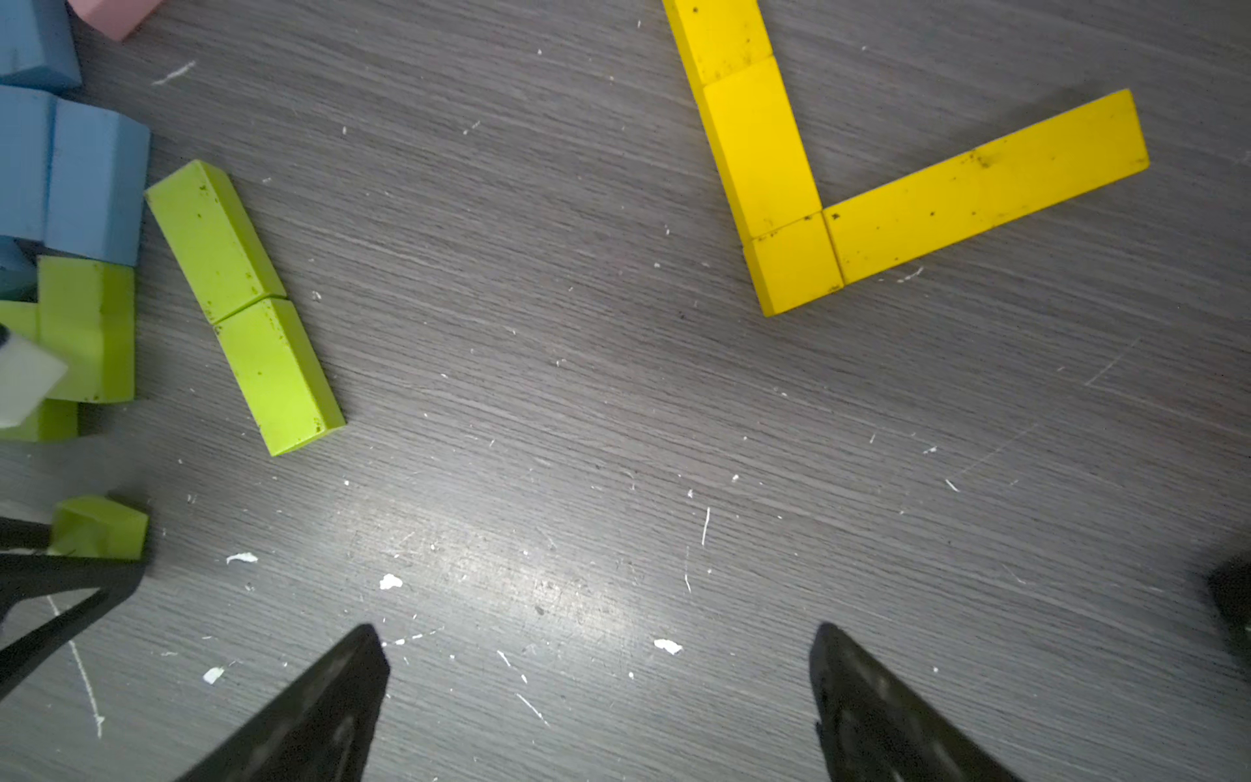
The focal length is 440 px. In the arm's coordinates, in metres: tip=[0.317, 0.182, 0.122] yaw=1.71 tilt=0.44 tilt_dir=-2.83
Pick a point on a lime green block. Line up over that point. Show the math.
Lime green block: at (193, 199)
Where the gripper would land: (627, 504)
Offset right in the picture: about -0.190 m
Offset up in the picture: about 0.126 m
Picture right, in the arm's axes = (cos(yaw), sin(yaw)) = (cos(1.71), sin(1.71)) = (-0.139, 0.990)
Picture up, in the arm's axes = (-sin(yaw), cos(yaw)) = (-0.990, -0.139)
Move = offset right * picture right + offset up * picture up = -0.190 * (-0.139, 0.990) + 0.126 * (-0.990, -0.139) = (-0.098, -0.206) m
Target = tip + move = (0.317, 0.182) + (-0.098, -0.206) = (0.219, -0.024) m
Length of the move = sqrt((-0.098)^2 + (-0.206)^2) = 0.228 m
Lined up already (within 0.02 m)? 0.228 >= 0.02, so no
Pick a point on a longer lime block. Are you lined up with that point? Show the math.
Longer lime block: at (93, 360)
Where the gripper would land: (627, 504)
Offset right in the picture: about -0.241 m
Offset up in the picture: about 0.061 m
Picture right, in the arm's axes = (cos(yaw), sin(yaw)) = (cos(1.71), sin(1.71)) = (-0.139, 0.990)
Picture up, in the arm's axes = (-sin(yaw), cos(yaw)) = (-0.990, -0.139)
Move = offset right * picture right + offset up * picture up = -0.241 * (-0.139, 0.990) + 0.061 * (-0.990, -0.139) = (-0.027, -0.247) m
Target = tip + move = (0.317, 0.182) + (-0.027, -0.247) = (0.290, -0.065) m
Length of the move = sqrt((-0.027)^2 + (-0.247)^2) = 0.248 m
Lined up (within 0.02 m)? 0.248 >= 0.02, so no
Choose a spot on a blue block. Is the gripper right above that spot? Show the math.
Blue block: at (98, 180)
Where the gripper would land: (627, 504)
Offset right in the picture: about -0.236 m
Offset up in the picture: about 0.135 m
Picture right, in the arm's axes = (cos(yaw), sin(yaw)) = (cos(1.71), sin(1.71)) = (-0.139, 0.990)
Picture up, in the arm's axes = (-sin(yaw), cos(yaw)) = (-0.990, -0.139)
Move = offset right * picture right + offset up * picture up = -0.236 * (-0.139, 0.990) + 0.135 * (-0.990, -0.139) = (-0.101, -0.252) m
Target = tip + move = (0.317, 0.182) + (-0.101, -0.252) = (0.216, -0.070) m
Length of the move = sqrt((-0.101)^2 + (-0.252)^2) = 0.271 m
Lined up (within 0.02 m)? 0.271 >= 0.02, so no
